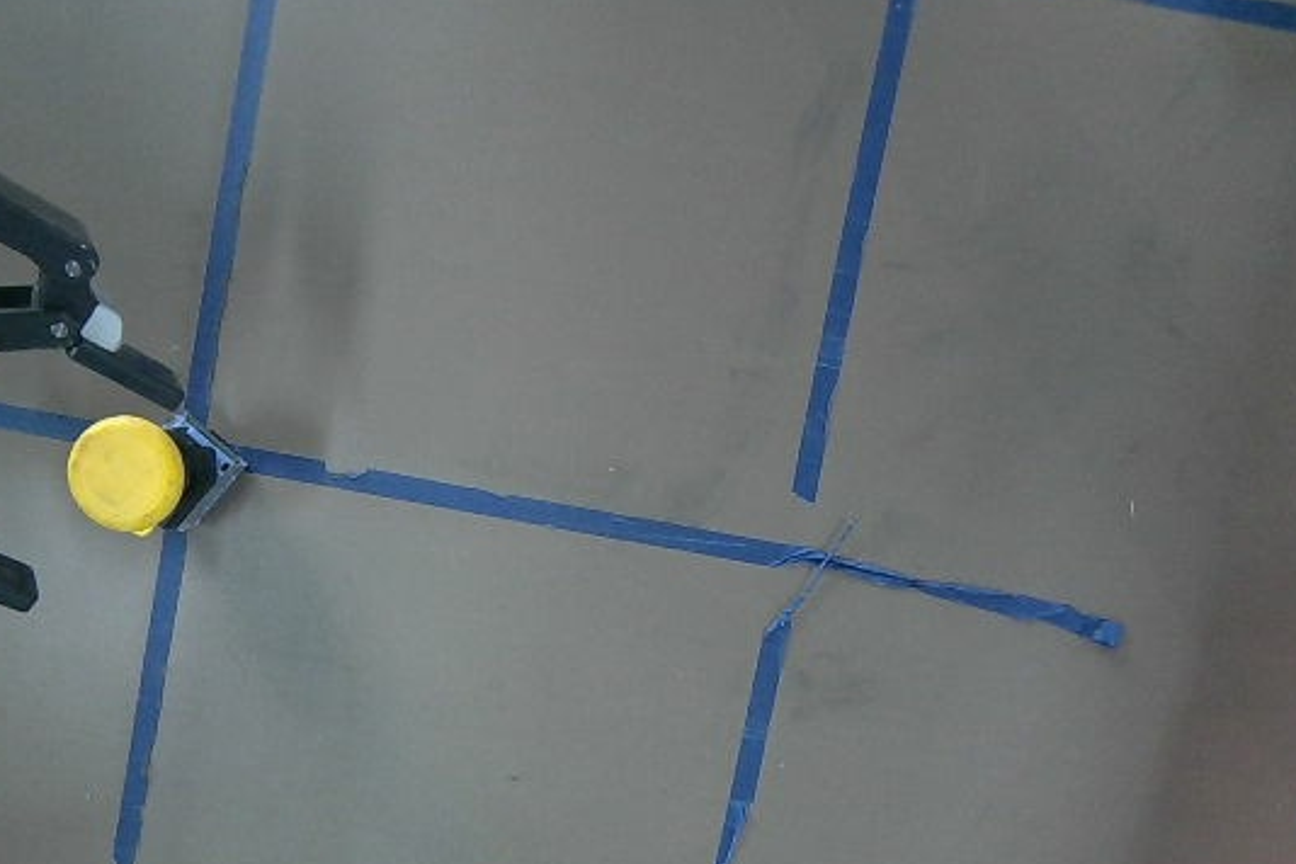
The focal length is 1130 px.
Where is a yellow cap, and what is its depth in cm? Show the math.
Location: (127, 464)
Edge pixels: (84, 432), (167, 514)
Span in the image = √((167 - 84)² + (514 - 432)²) = 117 px
Actual span ≈ 3.8 cm
Distance = focal length × actual span / span in the image = 1130 × 3.8 / 117 = 36.7 cm
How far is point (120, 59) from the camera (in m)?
0.439
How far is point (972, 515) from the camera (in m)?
0.444
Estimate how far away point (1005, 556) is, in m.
0.445
